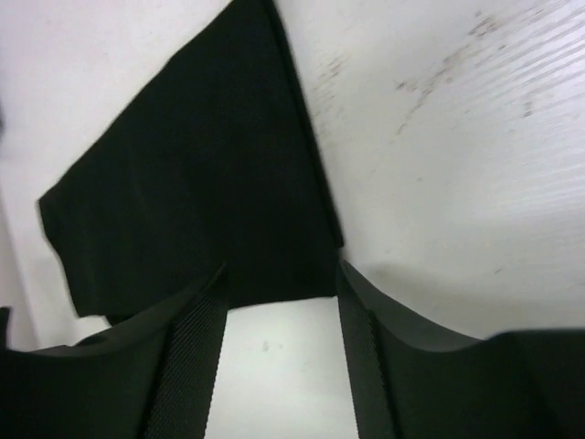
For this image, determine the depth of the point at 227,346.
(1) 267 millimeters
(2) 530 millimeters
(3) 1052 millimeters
1
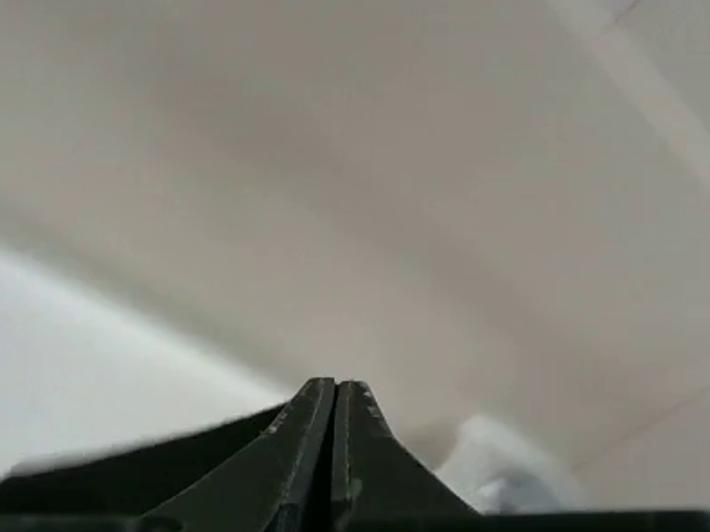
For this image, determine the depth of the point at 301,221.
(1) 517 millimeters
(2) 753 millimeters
2
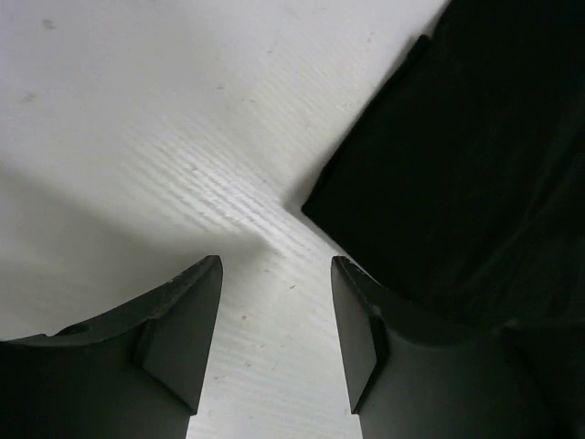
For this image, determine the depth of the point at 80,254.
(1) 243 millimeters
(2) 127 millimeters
2
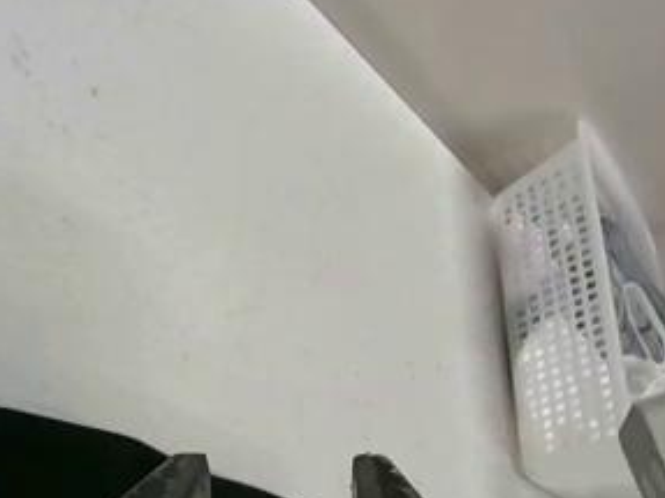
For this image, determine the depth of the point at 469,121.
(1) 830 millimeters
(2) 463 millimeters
1
